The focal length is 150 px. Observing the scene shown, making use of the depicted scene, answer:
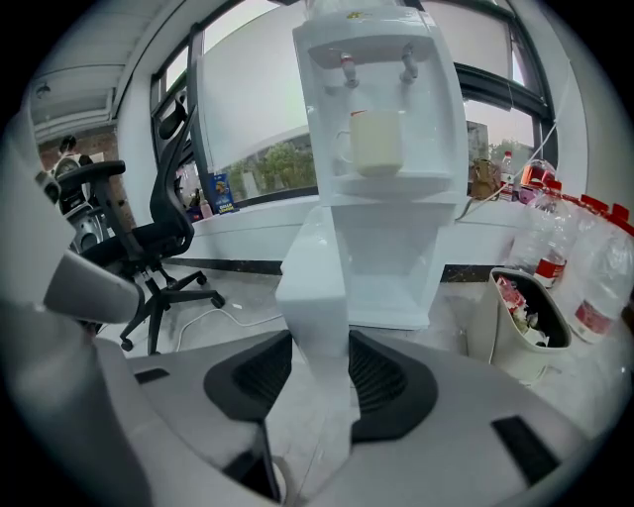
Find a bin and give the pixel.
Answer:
(525, 322)

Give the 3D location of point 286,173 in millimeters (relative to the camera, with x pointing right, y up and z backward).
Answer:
(-220, 555, -910)

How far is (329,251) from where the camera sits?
125mm

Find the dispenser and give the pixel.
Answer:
(381,100)

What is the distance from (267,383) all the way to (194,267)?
1.551 meters

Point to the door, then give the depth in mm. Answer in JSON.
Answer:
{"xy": [315, 288], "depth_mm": 88}

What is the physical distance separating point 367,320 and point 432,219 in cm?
35.0

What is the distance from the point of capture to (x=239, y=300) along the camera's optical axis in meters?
0.685

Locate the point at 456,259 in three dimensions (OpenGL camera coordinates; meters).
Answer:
(0.588, -0.013, -0.512)

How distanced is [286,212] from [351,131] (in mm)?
494

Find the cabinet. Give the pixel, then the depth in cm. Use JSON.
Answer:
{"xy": [391, 282], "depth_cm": 42.4}

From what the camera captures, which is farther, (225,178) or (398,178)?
(225,178)

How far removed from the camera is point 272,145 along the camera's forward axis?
0.831 metres

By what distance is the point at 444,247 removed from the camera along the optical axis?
0.296 meters

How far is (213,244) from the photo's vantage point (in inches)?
35.82

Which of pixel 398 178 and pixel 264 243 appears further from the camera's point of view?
pixel 264 243

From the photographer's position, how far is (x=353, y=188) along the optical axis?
0.259 meters

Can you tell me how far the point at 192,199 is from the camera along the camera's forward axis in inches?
44.13

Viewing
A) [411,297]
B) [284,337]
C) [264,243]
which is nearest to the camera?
[284,337]

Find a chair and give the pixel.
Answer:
[150,249]

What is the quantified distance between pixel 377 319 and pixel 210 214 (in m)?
1.341

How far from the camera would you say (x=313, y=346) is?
3.79 inches
